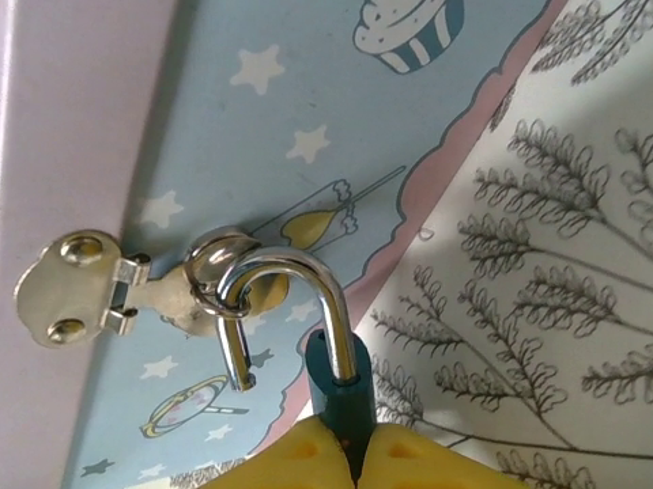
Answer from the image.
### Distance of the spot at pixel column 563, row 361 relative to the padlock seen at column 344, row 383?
~35 mm.

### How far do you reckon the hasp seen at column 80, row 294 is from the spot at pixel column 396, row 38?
~59 mm.

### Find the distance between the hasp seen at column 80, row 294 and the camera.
~79 mm.

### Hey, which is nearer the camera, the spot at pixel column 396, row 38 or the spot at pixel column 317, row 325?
The spot at pixel column 396, row 38.

